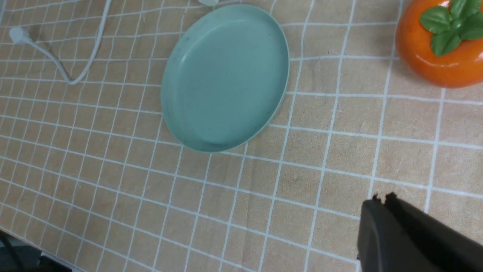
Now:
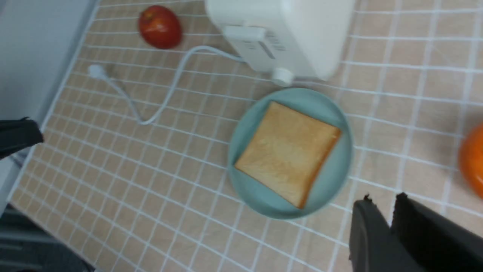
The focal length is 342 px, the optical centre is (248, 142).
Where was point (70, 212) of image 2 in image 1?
[9, 197]
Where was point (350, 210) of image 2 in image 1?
[293, 129]
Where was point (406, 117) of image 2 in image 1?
[344, 15]
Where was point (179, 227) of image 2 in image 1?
[120, 186]
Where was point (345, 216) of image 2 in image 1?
[286, 134]
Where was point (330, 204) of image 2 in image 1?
[270, 125]
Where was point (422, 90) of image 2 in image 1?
out of view
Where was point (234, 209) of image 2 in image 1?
[174, 154]
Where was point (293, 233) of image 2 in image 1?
[236, 164]
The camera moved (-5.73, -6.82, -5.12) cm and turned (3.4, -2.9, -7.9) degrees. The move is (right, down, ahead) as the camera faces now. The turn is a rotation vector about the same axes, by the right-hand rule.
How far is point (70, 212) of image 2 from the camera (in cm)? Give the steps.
Same point in image 1: (9, 197)
Lens distortion: small
With the camera's turn undone = (9, 197) rotated by (-3.4, 2.9, 7.9) degrees = (26, 184)
Disparity in x = 26 − 70 = -44 px
Pixels from centre = 26 − 248 = -222 px
Depth = (focal length × move right − pixels from centre × move ahead) / disparity = (342 × (-5.73) − (-222) × (-5.12)) / (-44) = (-1959.66 − 1136.64) / (-44) = -3096.3 / (-44) = 70.4 cm
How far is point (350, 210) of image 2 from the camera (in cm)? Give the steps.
Same point in image 1: (293, 129)
Lens distortion: small
With the camera's turn undone = (293, 129) rotated by (-3.4, 2.9, 7.9) degrees = (311, 157)
Disparity in y = 157 − 210 = -53 px
Pixels from centre = 157 − 142 = 15 px
Depth = (focal length × move down − pixels from centre × move ahead) / disparity = (342 × (-6.82) − 15 × (-5.12)) / (-53) = (-2332.44 − (-76.8)) / (-53) = -2255.64 / (-53) = 42.6 cm
